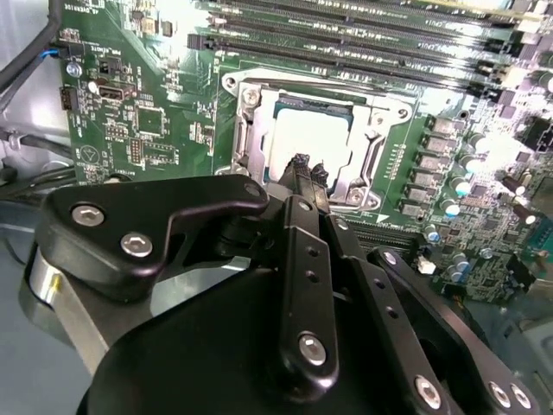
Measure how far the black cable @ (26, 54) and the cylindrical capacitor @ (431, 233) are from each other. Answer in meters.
about 0.233 m

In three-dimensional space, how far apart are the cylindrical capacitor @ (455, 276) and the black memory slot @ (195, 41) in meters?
about 0.210 m

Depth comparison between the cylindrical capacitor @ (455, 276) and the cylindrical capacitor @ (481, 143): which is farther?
the cylindrical capacitor @ (455, 276)

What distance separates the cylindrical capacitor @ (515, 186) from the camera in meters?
about 0.187 m

